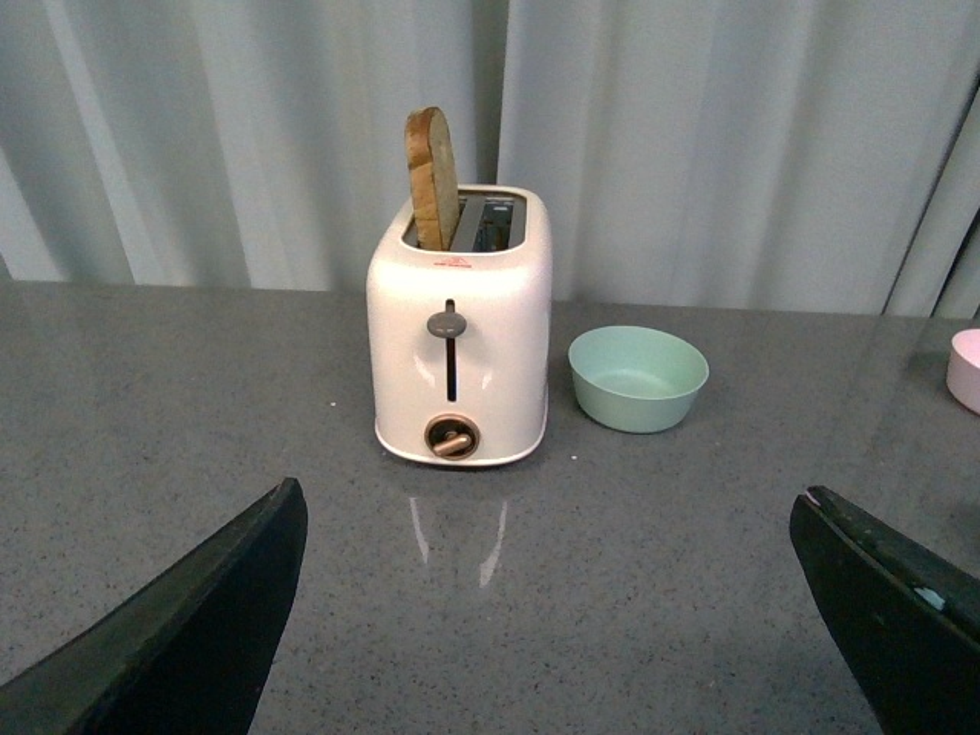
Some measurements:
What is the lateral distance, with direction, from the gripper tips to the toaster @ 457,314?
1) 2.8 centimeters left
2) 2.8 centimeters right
1
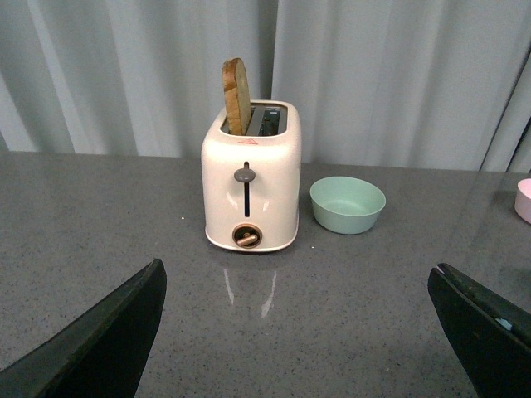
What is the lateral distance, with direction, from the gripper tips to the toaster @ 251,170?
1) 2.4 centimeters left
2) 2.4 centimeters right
1
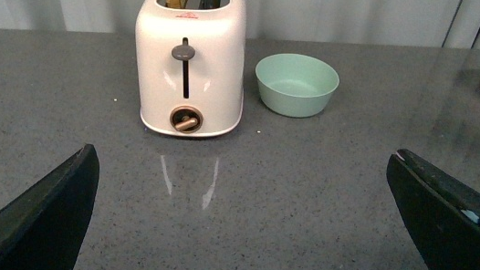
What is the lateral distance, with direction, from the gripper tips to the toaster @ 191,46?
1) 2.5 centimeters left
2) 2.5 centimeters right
1
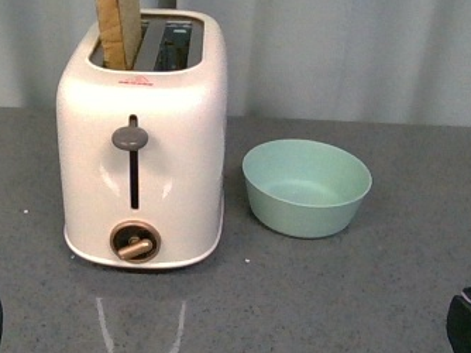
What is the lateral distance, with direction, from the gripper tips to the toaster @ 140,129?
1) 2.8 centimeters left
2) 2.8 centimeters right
1
